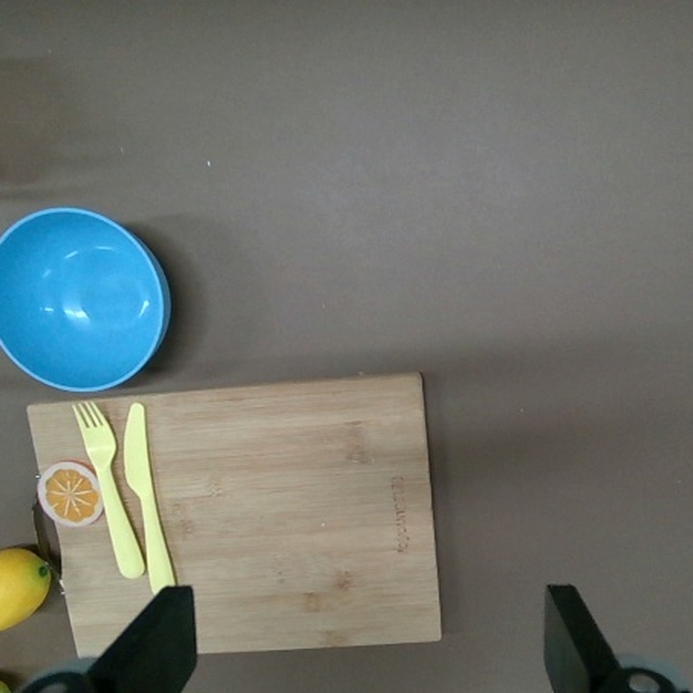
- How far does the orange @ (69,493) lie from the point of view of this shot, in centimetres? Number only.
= 49.7
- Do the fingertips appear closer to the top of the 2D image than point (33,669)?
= yes
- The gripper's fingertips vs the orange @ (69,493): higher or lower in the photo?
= lower
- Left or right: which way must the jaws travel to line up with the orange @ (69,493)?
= left
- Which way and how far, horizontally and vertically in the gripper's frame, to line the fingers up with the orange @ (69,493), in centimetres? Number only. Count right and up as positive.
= (-27.6, -6.8)
